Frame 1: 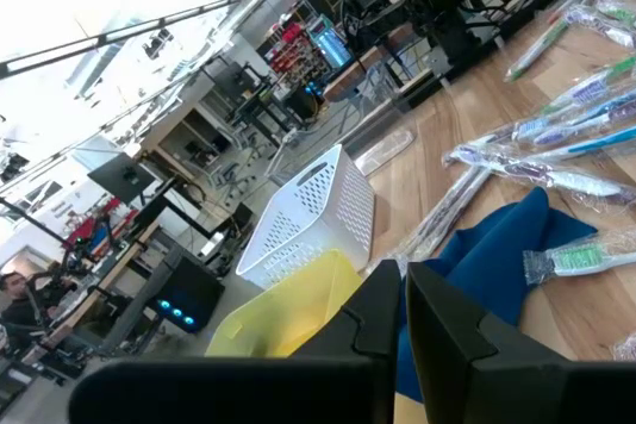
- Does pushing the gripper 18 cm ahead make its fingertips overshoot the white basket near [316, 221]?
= No
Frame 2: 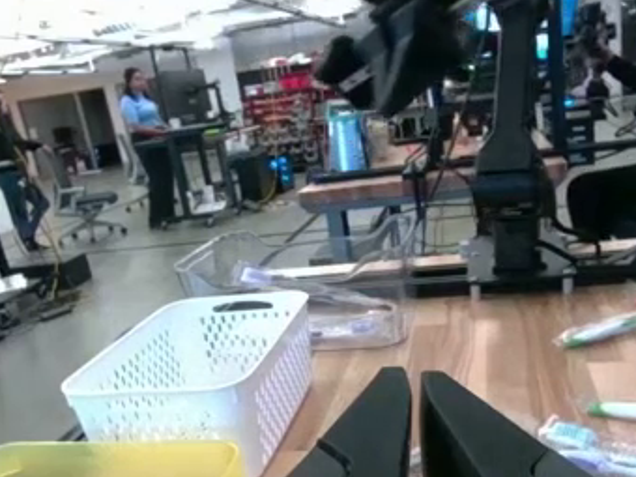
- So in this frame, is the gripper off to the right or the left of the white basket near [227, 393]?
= right
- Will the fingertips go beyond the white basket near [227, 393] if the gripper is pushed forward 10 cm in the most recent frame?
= No
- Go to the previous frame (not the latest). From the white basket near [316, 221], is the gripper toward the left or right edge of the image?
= right
